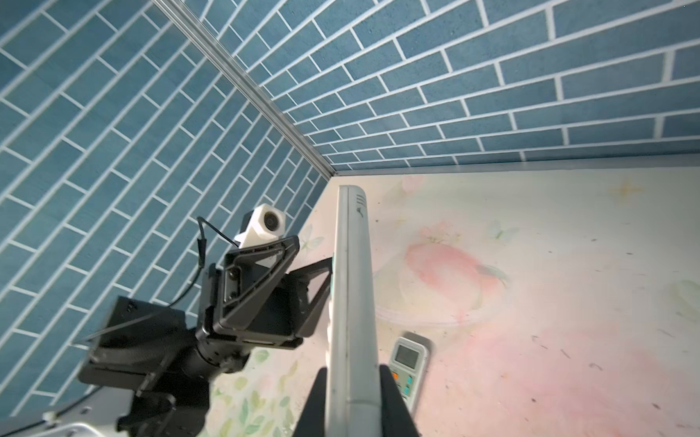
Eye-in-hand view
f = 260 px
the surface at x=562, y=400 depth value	0.270 metres
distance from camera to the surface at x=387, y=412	0.063 metres
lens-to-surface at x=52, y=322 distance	0.506 metres
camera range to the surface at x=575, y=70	0.326 metres
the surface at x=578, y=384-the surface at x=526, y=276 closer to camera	the surface at x=578, y=384
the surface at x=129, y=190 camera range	0.571 metres
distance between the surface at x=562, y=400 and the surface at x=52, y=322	0.834 metres
